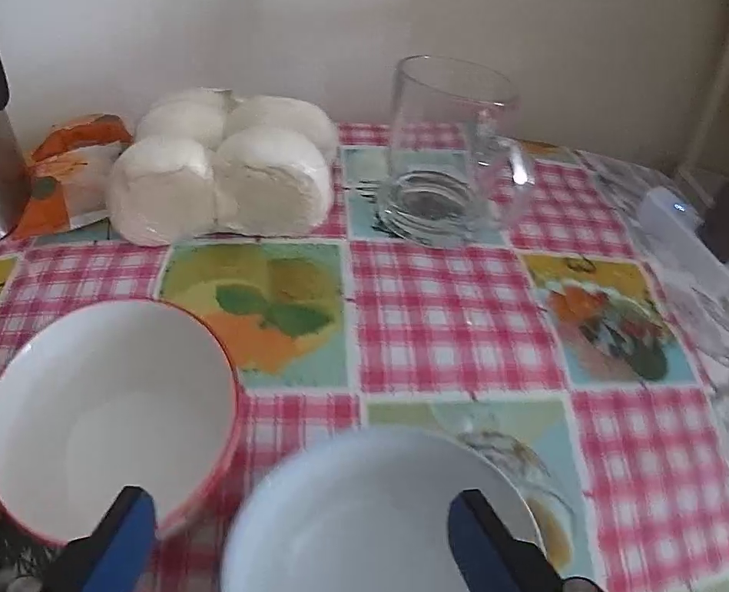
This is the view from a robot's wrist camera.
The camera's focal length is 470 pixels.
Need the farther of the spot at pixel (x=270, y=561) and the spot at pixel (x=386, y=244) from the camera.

the spot at pixel (x=386, y=244)

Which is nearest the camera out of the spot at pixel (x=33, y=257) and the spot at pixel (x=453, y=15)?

the spot at pixel (x=33, y=257)

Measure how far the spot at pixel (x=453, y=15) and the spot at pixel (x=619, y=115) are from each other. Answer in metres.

0.237 metres

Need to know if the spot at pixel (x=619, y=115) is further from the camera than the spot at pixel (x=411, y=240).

yes

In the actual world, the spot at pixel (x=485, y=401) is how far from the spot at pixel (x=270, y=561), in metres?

0.147 metres

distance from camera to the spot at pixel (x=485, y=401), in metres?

0.248 metres

